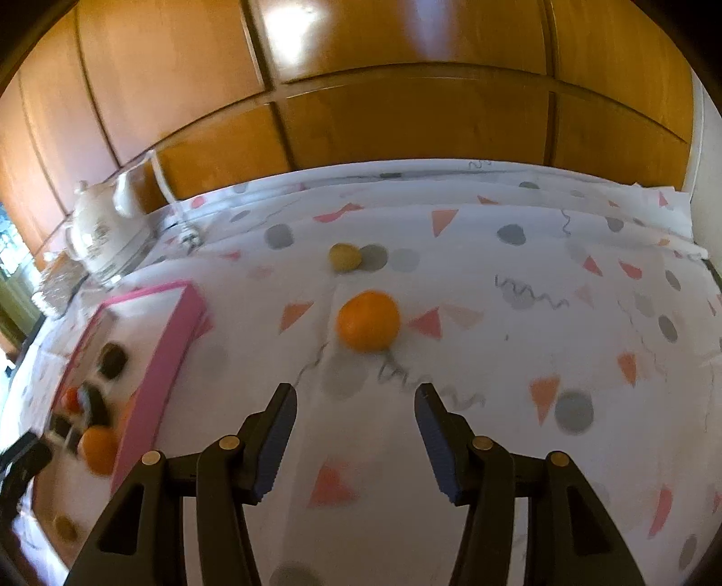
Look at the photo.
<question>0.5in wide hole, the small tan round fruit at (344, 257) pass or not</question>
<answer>no</answer>
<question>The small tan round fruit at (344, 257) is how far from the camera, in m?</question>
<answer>approximately 0.228m</answer>
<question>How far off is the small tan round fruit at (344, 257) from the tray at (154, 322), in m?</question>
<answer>approximately 0.205m</answer>
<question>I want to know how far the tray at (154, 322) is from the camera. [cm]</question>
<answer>approximately 23.1cm</answer>
